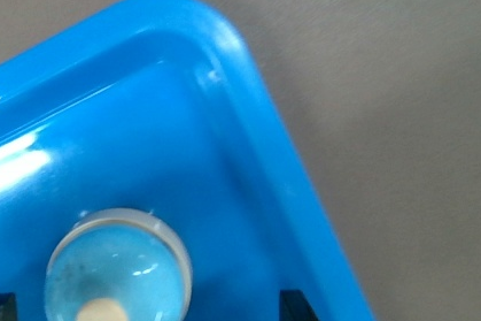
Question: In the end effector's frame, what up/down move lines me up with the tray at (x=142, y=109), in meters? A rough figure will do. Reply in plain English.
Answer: The up/down move of the end effector in its own frame that lines it up with the tray at (x=142, y=109) is 0.07 meters up.

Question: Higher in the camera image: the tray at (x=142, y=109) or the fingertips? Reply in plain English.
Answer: The tray at (x=142, y=109) is higher in the camera image.

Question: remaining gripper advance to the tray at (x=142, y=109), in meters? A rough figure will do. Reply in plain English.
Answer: Depth-wise, along the approach, the tray at (x=142, y=109) lies in front of the fingers by 0.04 meters.

